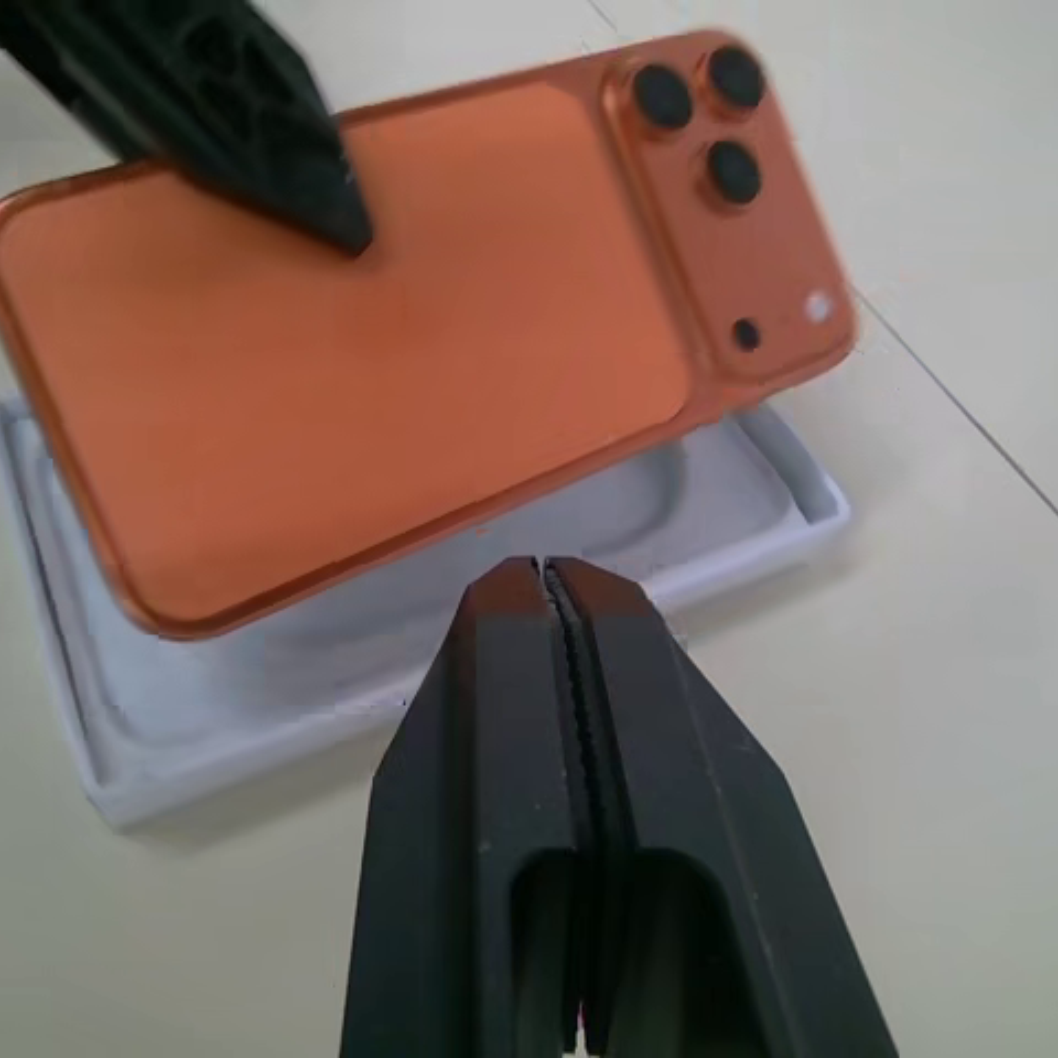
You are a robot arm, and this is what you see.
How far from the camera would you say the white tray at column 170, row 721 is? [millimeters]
About 176 mm.
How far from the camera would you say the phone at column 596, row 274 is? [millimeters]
About 173 mm.
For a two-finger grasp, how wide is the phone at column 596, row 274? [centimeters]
About 7.6 cm.
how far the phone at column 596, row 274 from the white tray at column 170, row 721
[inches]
About 4.9 in.
